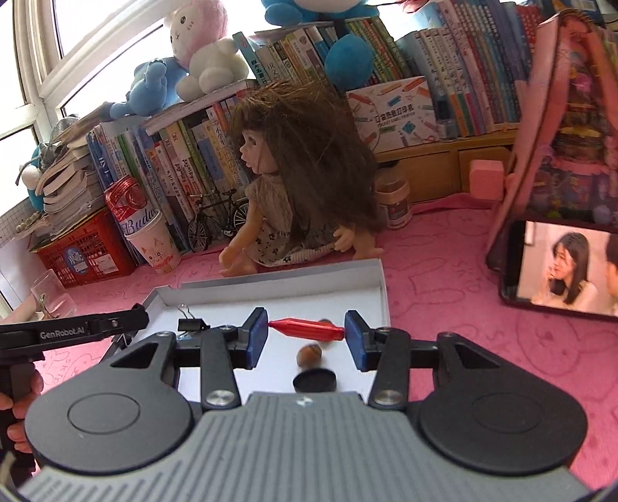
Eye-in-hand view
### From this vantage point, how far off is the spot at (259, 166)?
336 millimetres

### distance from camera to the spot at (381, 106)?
353 millimetres

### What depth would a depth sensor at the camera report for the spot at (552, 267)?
178 millimetres

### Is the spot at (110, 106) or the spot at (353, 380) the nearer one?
the spot at (353, 380)

